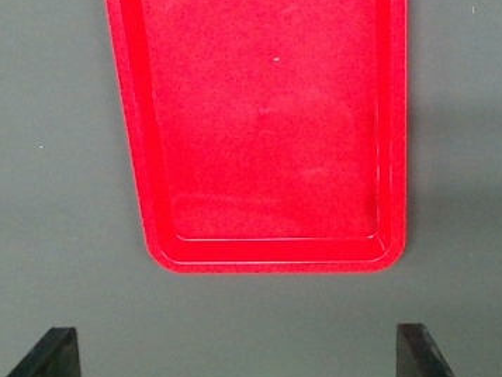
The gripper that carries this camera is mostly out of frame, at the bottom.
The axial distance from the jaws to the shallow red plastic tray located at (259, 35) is 14 inches.
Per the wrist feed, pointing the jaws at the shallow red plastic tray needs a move up.
